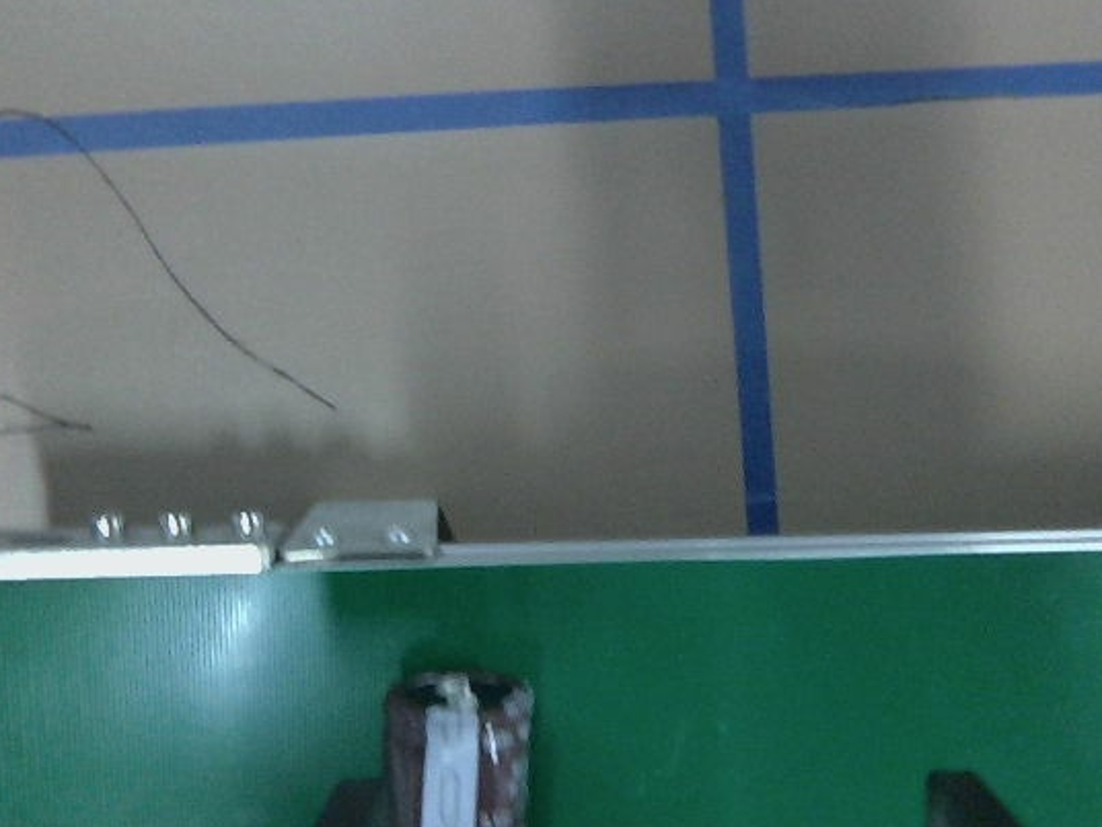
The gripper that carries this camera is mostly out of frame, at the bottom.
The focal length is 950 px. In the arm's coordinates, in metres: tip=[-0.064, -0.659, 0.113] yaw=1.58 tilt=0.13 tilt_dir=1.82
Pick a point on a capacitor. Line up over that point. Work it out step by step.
Capacitor: pixel (457, 725)
Going straight down, the gripper lands at: (594, 685)
Offset right in the image ≈ -0.032 m
Offset up in the image ≈ -0.003 m
Image right, in the arm's axes = (cos(yaw), sin(yaw)) = (cos(1.58), sin(1.58)) = (-0.009, 1.000)
Image up, in the arm's axes = (-sin(yaw), cos(yaw)) = (-1.000, -0.009)
Move = offset right * image right + offset up * image up = -0.032 * (-0.009, 1.000) + (-0.003) * (-1.000, -0.009) = (0.003, -0.032) m
New position = tip + move = (-0.064, -0.659) + (0.003, -0.032) = (-0.061, -0.691) m
Distance to move = sqrt(0.003^2 + (-0.032)^2) = 0.032 m
Lined up before the move (within 0.02 m)? 0.032 >= 0.02, so no
